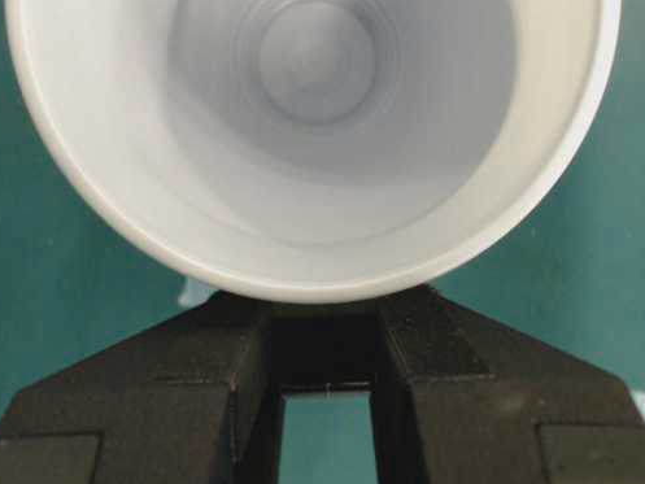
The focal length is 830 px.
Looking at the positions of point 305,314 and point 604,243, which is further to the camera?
point 604,243

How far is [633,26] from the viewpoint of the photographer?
0.21m

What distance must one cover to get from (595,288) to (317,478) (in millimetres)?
83

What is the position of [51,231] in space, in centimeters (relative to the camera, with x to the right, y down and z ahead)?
(-6.8, -0.3, 20.8)

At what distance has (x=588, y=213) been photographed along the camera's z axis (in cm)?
20.5

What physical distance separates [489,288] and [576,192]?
0.03m

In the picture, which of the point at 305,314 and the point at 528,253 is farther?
the point at 528,253

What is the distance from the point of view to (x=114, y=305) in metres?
0.21

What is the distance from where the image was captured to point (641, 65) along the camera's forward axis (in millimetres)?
207

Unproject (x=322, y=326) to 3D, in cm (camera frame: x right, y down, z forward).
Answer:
(0.0, 1.3, 12.6)

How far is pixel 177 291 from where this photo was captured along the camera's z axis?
0.21 metres

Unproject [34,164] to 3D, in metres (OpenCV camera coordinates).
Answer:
(-0.073, -0.020, 0.209)

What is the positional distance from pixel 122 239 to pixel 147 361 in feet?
0.39

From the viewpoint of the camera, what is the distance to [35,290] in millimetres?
207

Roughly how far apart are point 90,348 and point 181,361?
119mm

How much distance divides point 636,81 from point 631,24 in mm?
15

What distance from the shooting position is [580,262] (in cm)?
20.4

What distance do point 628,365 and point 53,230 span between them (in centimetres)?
14.7

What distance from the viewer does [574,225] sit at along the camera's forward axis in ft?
0.67

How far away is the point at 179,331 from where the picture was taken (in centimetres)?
10.5
